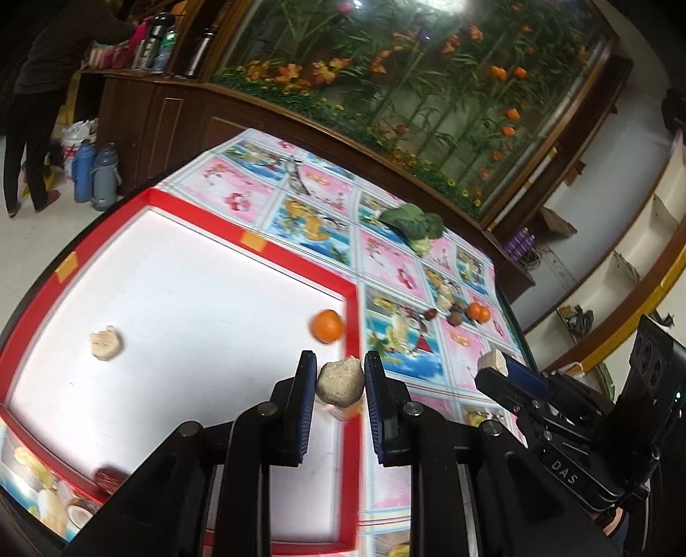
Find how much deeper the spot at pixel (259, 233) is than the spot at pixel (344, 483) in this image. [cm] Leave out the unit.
15.2
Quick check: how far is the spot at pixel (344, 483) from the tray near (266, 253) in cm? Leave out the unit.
21.7
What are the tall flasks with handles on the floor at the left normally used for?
They are normally used for keeping water or other drinks hot.
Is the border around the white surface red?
Yes, the white surface has a red border.
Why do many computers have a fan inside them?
A fan moves air over the hot parts to keep them from overheating.
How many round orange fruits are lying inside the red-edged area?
There is one orange fruit inside it.
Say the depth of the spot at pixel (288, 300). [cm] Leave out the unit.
24.9
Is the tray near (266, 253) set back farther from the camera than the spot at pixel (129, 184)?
No.
